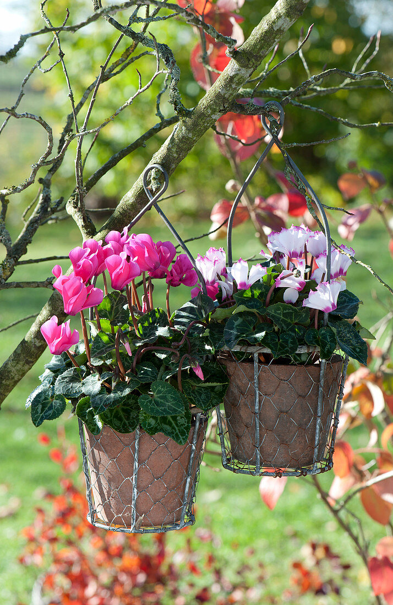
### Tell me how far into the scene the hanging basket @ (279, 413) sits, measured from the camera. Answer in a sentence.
It's 788 millimeters away.

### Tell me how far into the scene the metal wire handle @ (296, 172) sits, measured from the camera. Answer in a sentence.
It's 772 millimeters away.

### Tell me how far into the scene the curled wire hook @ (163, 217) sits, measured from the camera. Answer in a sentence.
It's 764 millimeters away.

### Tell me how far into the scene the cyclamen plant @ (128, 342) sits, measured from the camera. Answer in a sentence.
It's 768 millimeters away.

